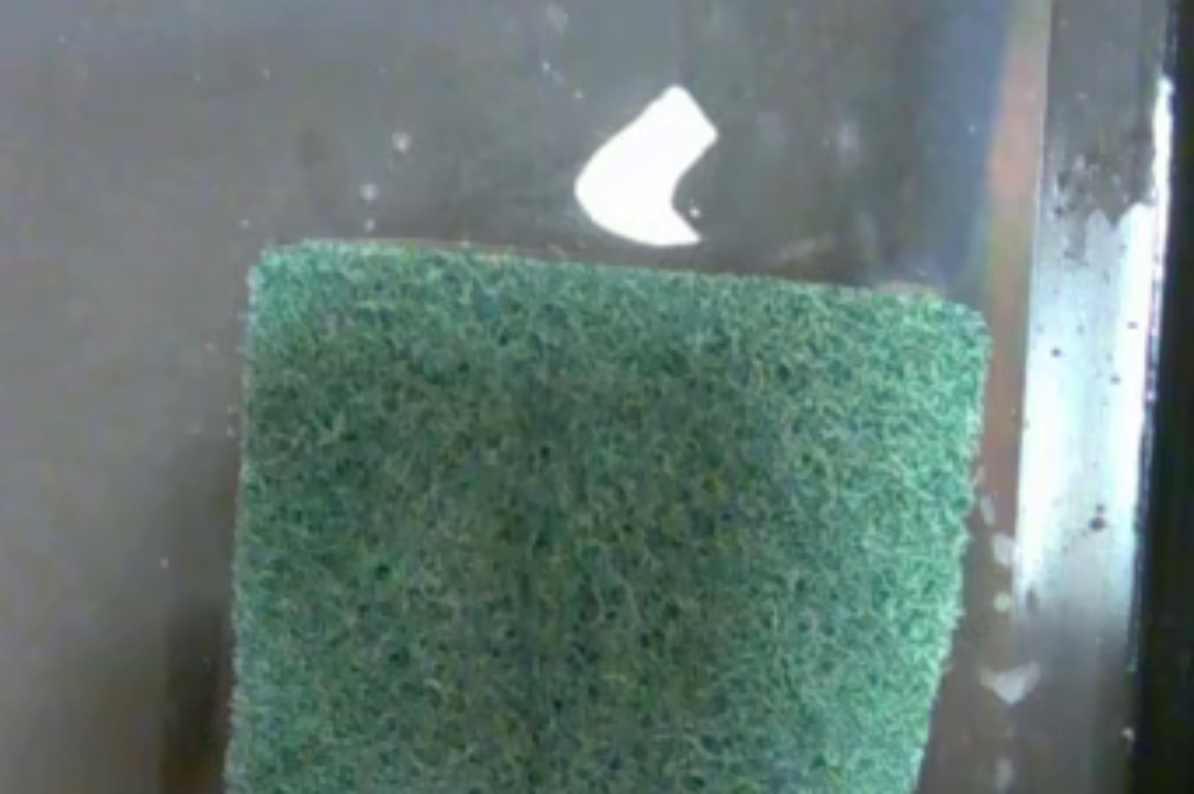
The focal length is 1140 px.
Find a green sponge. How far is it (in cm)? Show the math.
Pixel: (611, 470)
Endpoints: (240, 683), (926, 718)
Size in pixels = √((926 − 240)² + (718 − 683)²) = 687 px
True size ≈ 5.2 cm
Distance from the camera = focal length × true size / size in pixels = 1140 × 5.2 / 687 = 8.6 cm
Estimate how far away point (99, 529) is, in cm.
11.1
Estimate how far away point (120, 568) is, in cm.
11.1
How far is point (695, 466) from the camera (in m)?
0.08
